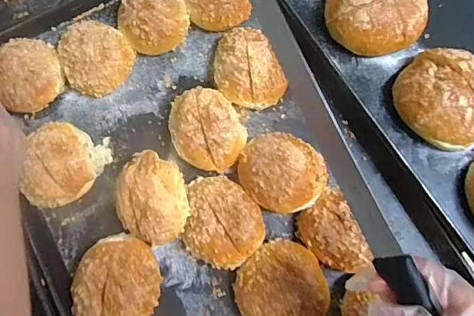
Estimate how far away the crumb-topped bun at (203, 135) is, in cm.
49.9
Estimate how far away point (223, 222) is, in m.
0.443
